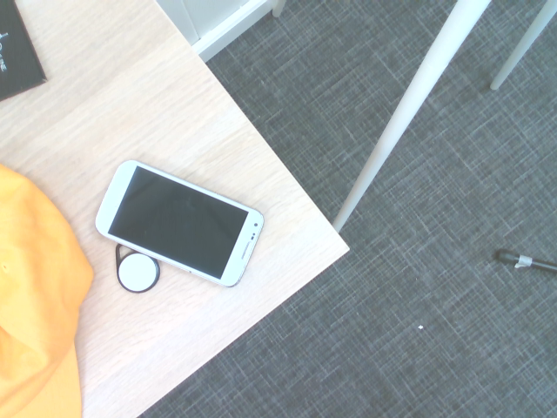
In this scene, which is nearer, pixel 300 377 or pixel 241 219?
pixel 241 219

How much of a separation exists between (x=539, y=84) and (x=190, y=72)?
3.231ft

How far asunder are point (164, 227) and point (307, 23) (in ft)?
2.935

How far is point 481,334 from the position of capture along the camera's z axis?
1.145 metres

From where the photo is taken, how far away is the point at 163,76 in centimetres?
44.6

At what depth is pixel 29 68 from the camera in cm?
44.6

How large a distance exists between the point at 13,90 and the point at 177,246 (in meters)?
0.191

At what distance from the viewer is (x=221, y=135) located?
1.456 feet

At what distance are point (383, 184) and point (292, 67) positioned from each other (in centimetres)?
33.4

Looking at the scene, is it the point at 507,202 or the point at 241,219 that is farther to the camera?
the point at 507,202

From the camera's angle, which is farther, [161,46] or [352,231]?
[352,231]

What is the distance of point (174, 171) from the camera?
443 millimetres

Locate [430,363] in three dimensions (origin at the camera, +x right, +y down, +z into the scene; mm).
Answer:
(324, 343, 1143)

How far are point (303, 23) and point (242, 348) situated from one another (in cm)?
73.7

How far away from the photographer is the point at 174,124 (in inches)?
17.50

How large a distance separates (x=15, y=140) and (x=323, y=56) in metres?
0.865

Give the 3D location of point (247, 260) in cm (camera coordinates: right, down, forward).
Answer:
(-2.6, 4.7, 43.2)

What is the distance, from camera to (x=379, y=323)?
3.763ft

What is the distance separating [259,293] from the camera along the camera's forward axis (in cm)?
44.0

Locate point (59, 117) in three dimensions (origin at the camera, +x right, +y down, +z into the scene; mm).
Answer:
(-184, -72, 446)

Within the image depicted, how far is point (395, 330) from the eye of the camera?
1146mm
